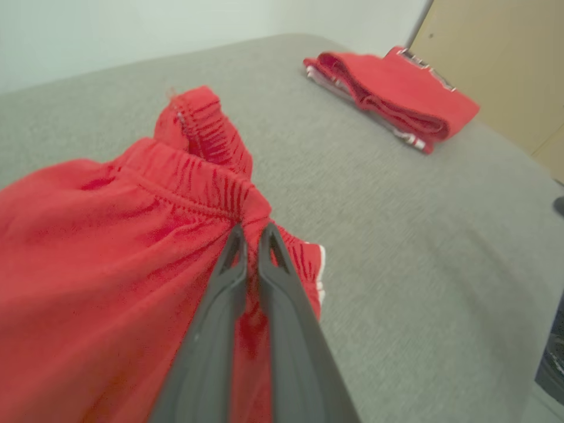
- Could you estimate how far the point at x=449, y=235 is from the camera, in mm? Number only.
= 238
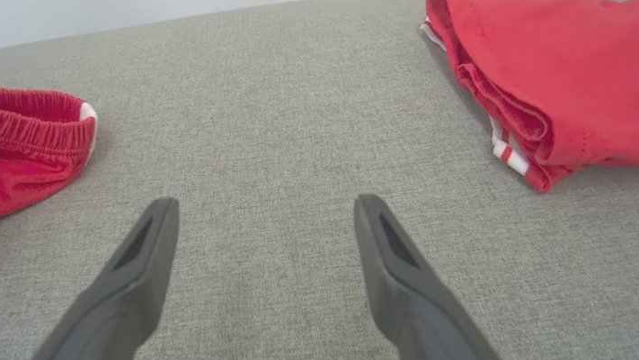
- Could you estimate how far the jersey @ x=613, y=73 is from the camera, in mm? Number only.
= 234
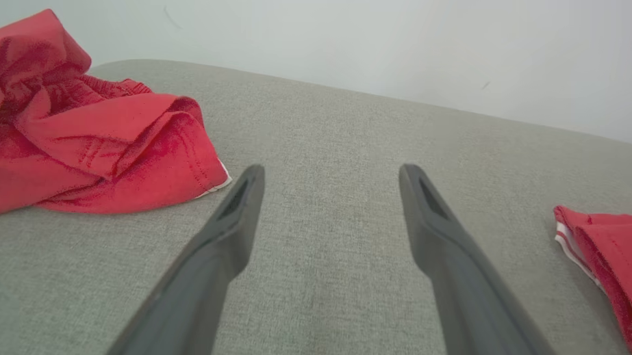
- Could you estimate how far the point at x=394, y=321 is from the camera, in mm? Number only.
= 187
